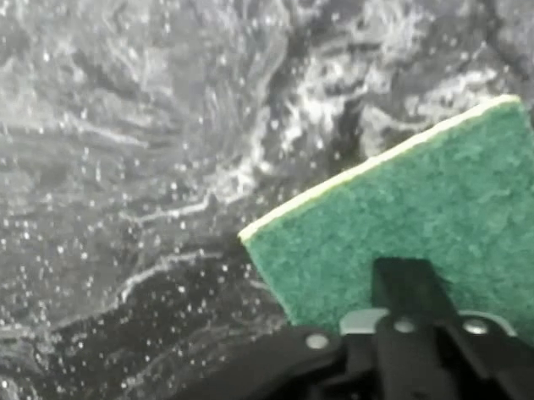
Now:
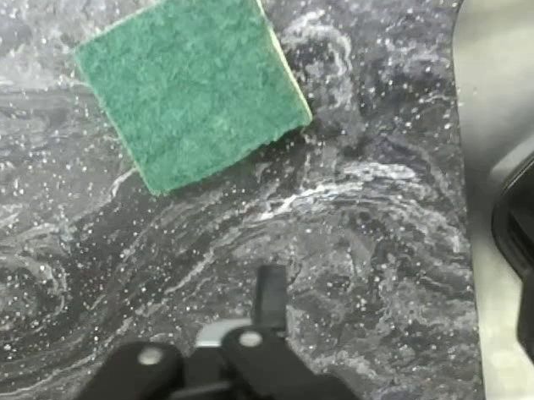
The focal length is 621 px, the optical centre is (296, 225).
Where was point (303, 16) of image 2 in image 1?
[461, 74]
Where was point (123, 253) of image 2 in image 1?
[125, 382]
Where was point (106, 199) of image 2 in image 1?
[111, 303]
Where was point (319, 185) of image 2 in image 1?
hidden
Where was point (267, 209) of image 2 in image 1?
hidden
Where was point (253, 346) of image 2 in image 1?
on the gripper
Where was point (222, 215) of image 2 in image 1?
hidden
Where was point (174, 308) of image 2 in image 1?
out of view
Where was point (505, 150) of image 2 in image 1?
out of view
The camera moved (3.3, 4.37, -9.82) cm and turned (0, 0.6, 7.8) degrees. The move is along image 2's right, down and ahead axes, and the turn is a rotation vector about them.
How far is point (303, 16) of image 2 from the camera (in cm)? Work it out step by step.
Same point in image 1: (461, 74)
Lens distortion: small
With the camera's turn undone = (461, 74) rotated by (0, -0.6, -7.8) degrees = (432, 54)
Shift in x = 432 - 303 = 129 px
Pixels from centre = 432 - 296 = 136 px
Depth = (focal length · move right - pixels from centre · move ahead) / shift = (621 · 3.3 - 136 · (-9.82)) / 129 = (2049.3 - (-1335.52)) / 129 = 3384.82 / 129 = 26.2 cm
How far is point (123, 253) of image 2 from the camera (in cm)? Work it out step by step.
Same point in image 1: (125, 382)
Lens distortion: small
With the camera's turn undone = (125, 382) rotated by (0, -0.6, -7.8) degrees = (141, 405)
Shift in y = 405 - 253 = 152 px
Pixels from centre = 405 - 225 = 180 px
Depth = (focal length · move down - pixels from centre · move ahead) / shift = (621 · 4.37 - 180 · (-9.82)) / 152 = (2713.77 - (-1767.6)) / 152 = 4481.37 / 152 = 29.5 cm
